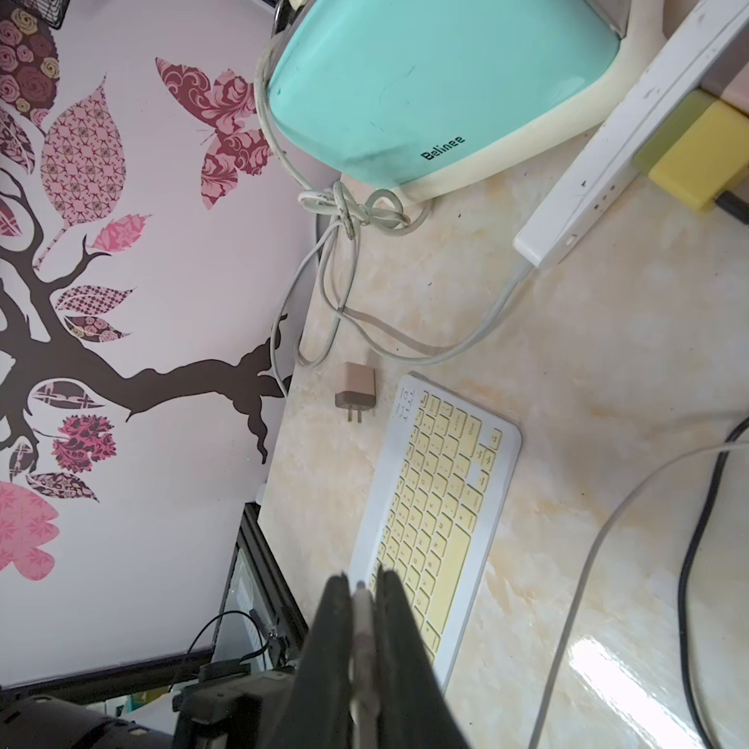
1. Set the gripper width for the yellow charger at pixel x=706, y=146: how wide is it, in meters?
0.048 meters.
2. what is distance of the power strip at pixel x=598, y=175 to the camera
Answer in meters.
0.252 meters.
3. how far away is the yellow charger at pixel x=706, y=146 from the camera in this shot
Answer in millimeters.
217 millimeters.
